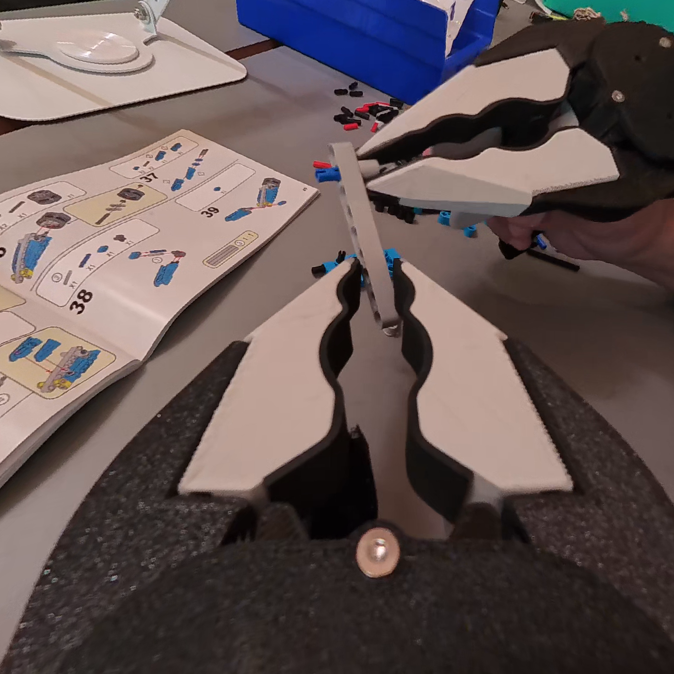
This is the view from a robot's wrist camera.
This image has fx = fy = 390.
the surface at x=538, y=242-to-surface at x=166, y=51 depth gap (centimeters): 8
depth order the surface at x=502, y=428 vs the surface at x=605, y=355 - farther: surface at x=605, y=355
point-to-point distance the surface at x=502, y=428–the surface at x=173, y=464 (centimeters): 6
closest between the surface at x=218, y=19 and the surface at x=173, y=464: surface at x=173, y=464
